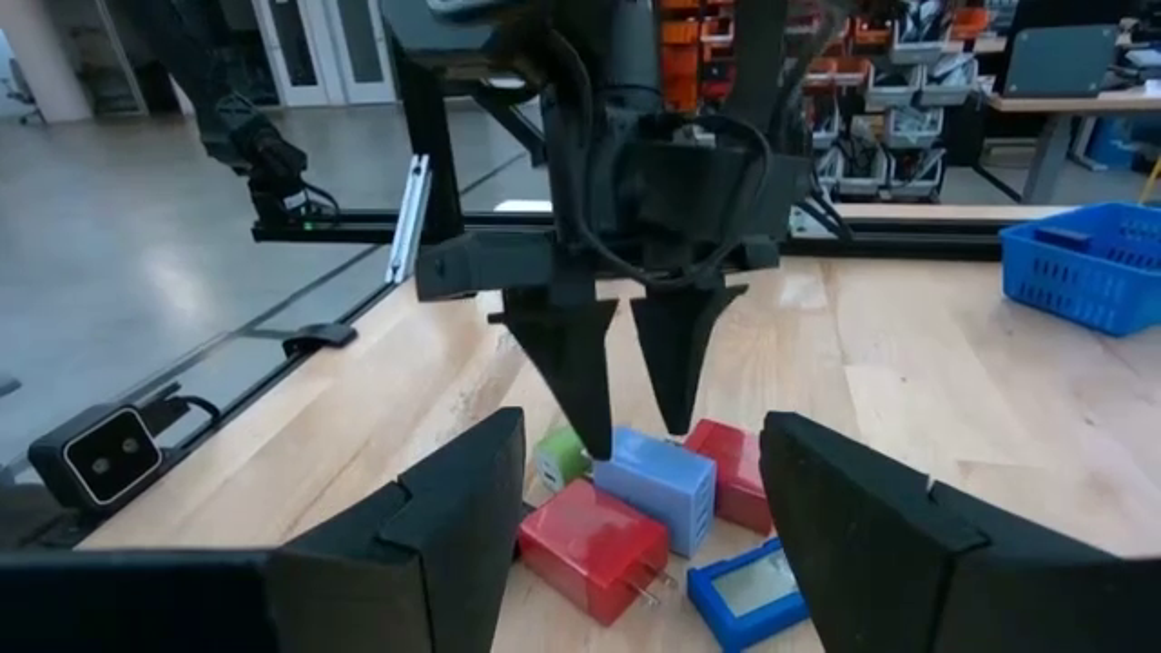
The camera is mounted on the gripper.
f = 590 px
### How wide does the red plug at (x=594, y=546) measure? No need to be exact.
Roughly 6 centimeters.

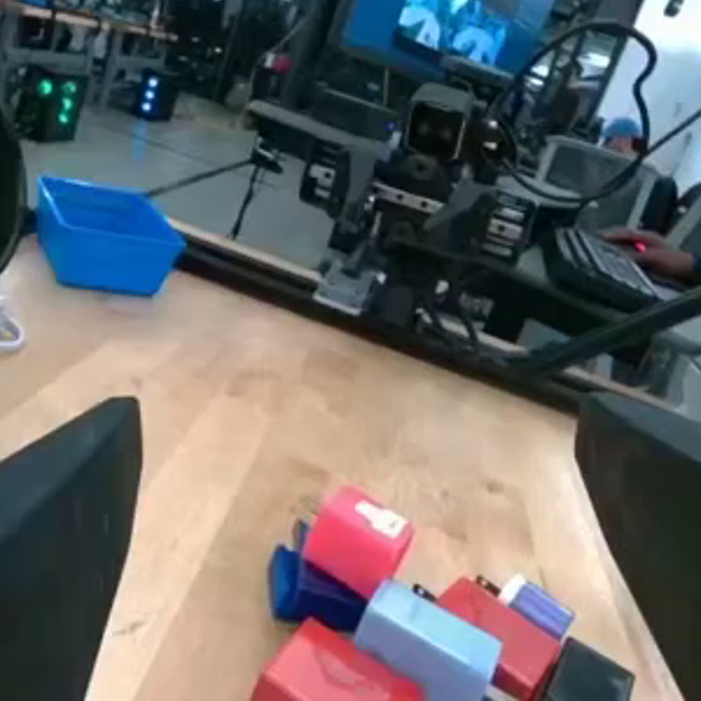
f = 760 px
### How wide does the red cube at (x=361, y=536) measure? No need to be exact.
Roughly 4 centimeters.

